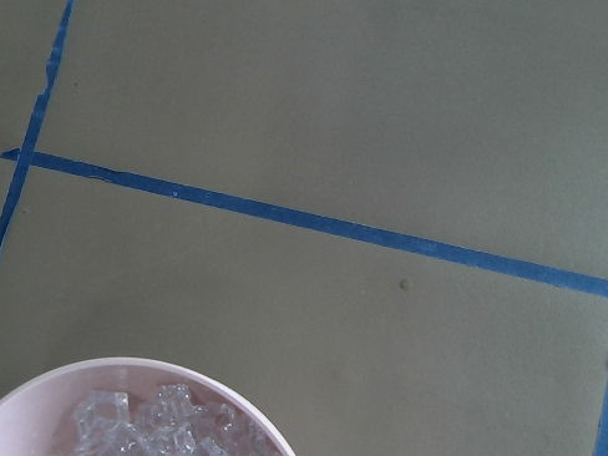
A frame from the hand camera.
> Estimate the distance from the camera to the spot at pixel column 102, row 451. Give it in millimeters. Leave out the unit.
322
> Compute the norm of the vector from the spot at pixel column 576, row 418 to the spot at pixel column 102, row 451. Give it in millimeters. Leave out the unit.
274
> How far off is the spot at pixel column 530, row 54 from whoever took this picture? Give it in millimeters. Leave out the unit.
372
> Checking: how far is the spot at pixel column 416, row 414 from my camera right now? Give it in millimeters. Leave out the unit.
349
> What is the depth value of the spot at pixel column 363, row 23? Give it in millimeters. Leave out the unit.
387
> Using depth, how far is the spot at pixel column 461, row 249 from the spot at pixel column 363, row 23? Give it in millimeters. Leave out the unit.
164
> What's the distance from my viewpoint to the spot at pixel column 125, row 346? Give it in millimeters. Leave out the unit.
373
